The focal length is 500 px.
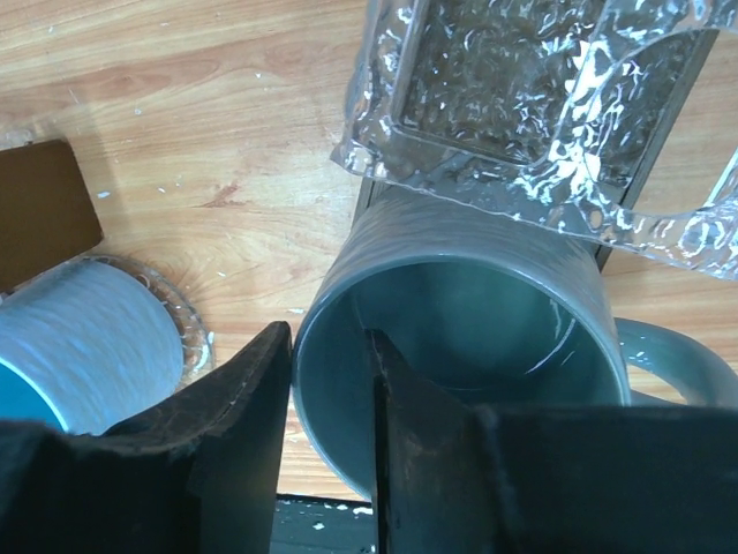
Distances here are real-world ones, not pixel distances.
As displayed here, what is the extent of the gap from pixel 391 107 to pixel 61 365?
196 mm

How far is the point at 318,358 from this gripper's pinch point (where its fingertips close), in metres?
0.01

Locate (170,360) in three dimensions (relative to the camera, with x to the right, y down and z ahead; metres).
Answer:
(-0.113, 0.048, 0.276)

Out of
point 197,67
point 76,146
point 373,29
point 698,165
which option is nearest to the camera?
point 373,29

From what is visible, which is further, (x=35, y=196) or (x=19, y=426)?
(x=35, y=196)

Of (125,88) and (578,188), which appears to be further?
(125,88)

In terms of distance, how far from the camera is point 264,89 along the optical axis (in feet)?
0.73

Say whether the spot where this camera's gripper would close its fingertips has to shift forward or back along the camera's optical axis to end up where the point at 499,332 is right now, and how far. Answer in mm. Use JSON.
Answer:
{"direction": "forward", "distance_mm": 56}

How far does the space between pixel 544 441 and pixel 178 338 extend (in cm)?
27.9

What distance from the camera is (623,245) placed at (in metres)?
0.11

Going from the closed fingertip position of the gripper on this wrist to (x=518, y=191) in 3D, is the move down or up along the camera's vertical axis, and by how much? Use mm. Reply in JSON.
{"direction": "up", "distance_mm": 36}

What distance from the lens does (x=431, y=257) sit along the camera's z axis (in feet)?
0.40

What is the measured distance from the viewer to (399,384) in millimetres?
94

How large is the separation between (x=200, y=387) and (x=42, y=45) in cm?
23.9

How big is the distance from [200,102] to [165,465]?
0.22 m

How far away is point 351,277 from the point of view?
127mm

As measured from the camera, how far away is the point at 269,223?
0.821 feet

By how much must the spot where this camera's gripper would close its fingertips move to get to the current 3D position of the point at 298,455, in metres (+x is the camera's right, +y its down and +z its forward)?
(-0.032, 0.096, 0.163)

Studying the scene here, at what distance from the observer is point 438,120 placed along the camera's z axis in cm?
11.0

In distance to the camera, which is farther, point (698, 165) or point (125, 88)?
point (125, 88)

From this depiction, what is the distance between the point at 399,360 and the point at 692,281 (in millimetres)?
172

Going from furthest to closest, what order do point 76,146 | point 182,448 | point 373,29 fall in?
point 76,146, point 373,29, point 182,448

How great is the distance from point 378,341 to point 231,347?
18.7 centimetres

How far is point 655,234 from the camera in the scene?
113 mm

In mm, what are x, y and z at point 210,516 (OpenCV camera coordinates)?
(-21, 31, 63)

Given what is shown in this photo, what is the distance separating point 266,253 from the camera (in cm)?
25.8

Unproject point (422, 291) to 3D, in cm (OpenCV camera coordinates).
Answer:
(2.1, 0.6, 20.2)
